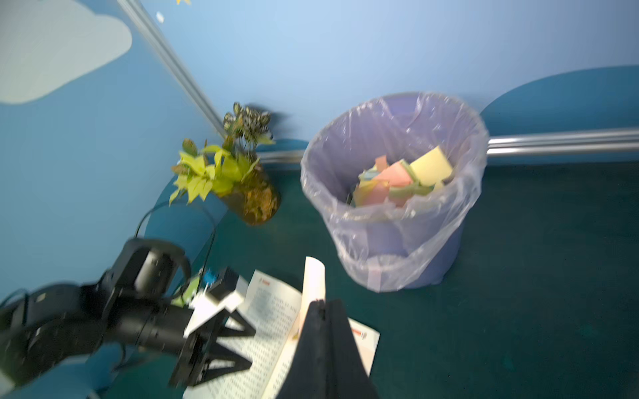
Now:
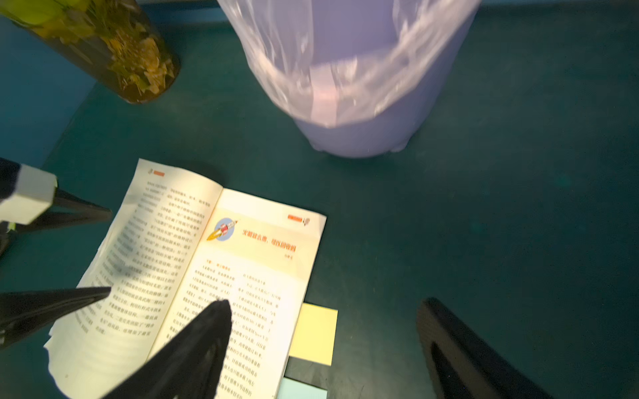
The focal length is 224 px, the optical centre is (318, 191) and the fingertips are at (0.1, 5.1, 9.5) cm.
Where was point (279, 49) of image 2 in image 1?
[352, 250]
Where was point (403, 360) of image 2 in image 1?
out of view
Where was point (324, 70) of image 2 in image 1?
[374, 259]
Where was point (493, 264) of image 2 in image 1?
out of view
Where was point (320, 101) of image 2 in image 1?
[372, 274]
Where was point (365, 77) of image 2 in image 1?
[395, 264]
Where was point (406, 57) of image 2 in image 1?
[414, 261]
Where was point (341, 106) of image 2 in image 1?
[383, 278]
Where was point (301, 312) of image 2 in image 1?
out of view
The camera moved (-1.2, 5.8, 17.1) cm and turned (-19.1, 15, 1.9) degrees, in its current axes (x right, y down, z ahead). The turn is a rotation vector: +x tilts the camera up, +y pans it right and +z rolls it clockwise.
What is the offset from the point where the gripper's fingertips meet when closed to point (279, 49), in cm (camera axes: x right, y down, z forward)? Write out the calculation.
Same point in image 1: (352, 250)
Lens distortion: small, but non-square pixels can throw off triangulation
Depth by eye ≈ 13.5 cm
Right of the camera ≈ -2.4 cm
Down from the camera ≈ -8.0 cm
From the fingertips = (right, down, depth) - fingertips = (-2.4, -8.0, 13.5) - (0.1, 5.1, 9.5) = (-2.5, -13.1, 4.0) cm
Is that point where the fingertips would close? no
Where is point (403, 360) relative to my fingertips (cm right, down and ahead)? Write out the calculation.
Same point in image 1: out of view, so can't triangulate
Depth by eye ≈ 24.3 cm
Right of the camera ≈ 9.2 cm
Down from the camera ≈ 17.2 cm
From the fingertips = (right, down, depth) - fingertips = (9.2, 17.2, 24.3) - (0.1, 5.1, 9.5) = (9.1, 12.1, 14.8) cm
Is that point where the fingertips would close? no
